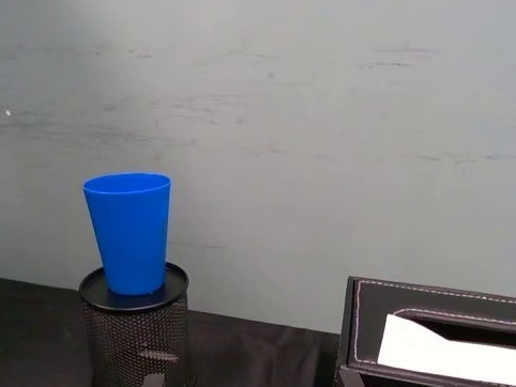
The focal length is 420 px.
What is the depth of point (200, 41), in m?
0.654
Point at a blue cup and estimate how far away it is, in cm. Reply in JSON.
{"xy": [126, 202], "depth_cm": 28.0}
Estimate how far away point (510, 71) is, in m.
0.561
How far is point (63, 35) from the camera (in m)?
0.711
